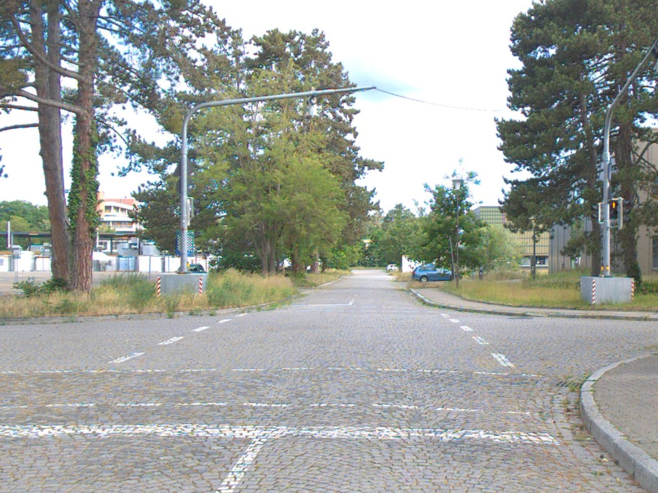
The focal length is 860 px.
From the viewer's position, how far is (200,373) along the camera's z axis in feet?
39.8

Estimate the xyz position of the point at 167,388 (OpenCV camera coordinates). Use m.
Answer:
(-2.00, 1.69, 10.83)

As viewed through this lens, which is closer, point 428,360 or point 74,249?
point 428,360

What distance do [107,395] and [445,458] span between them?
4866 millimetres

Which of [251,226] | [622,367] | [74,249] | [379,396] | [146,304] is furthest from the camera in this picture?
[251,226]

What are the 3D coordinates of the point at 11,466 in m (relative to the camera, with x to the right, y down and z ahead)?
(-2.46, 1.63, 6.88)

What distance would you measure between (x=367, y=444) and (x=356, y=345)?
8.18 metres

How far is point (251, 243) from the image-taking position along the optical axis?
210ft

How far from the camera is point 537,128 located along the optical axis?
42935 mm

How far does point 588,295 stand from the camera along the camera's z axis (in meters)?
28.5

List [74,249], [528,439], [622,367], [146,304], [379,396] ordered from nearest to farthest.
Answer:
[528,439] < [379,396] < [622,367] < [146,304] < [74,249]

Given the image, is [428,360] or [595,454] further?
[428,360]

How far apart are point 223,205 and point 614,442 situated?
175ft

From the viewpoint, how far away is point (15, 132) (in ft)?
99.3

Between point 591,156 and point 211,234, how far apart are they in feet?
87.3

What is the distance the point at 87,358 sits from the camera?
563 inches

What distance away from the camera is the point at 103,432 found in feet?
26.7

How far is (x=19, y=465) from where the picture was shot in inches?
271

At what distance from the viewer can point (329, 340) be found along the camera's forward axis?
16.8 metres

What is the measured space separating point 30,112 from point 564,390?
79.3ft

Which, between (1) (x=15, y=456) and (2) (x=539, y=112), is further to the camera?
(2) (x=539, y=112)

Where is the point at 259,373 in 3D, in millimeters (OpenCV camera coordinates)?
(-955, 1674, 11901)

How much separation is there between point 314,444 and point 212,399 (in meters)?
2.55
